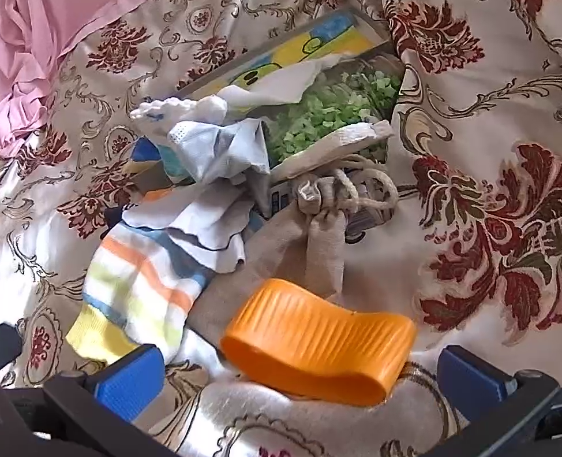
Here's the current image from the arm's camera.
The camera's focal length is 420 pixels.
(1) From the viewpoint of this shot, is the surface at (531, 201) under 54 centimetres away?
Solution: yes
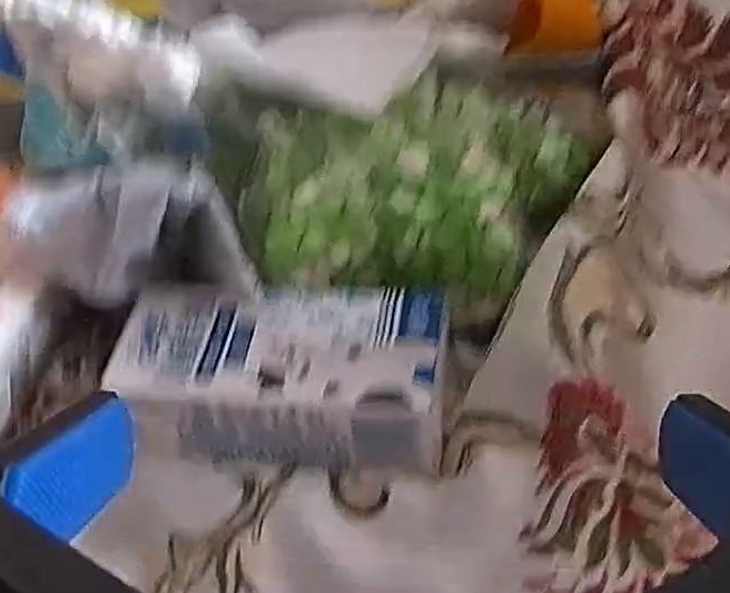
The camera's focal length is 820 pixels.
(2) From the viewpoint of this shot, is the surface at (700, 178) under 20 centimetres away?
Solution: no
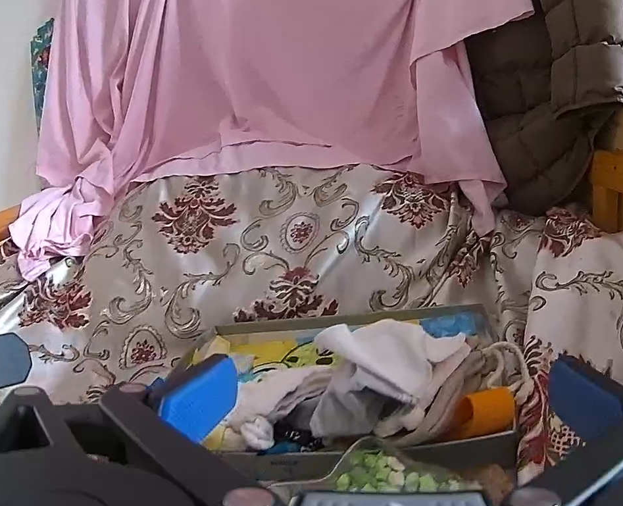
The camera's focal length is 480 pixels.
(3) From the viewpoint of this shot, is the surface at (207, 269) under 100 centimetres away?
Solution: yes
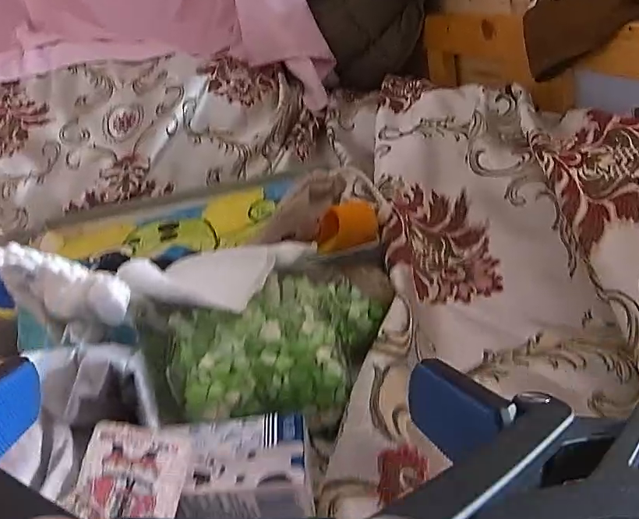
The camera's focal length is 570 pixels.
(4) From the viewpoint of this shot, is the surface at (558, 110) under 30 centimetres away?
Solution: no
